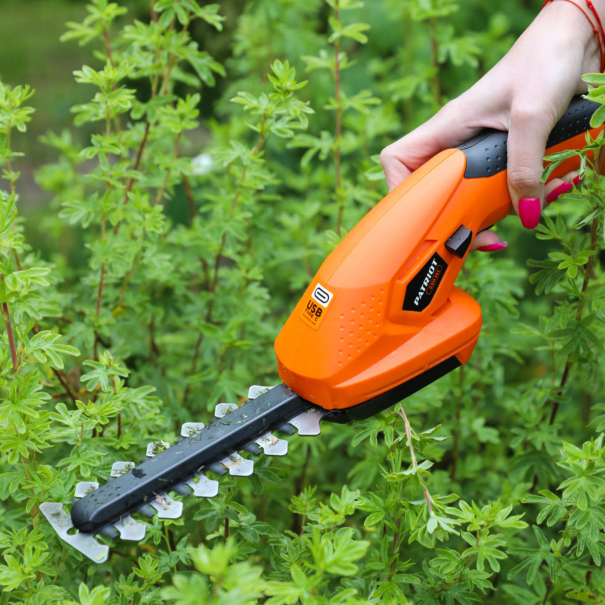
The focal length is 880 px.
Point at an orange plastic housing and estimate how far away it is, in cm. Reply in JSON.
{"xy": [379, 279], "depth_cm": 43.9}
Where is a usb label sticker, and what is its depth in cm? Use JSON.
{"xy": [316, 306], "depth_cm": 44.3}
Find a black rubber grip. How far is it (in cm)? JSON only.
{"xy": [495, 139], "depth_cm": 46.6}
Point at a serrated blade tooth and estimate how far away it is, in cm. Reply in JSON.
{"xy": [78, 537], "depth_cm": 40.9}
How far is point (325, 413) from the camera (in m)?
0.453
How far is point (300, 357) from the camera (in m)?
0.441
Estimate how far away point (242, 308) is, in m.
0.593
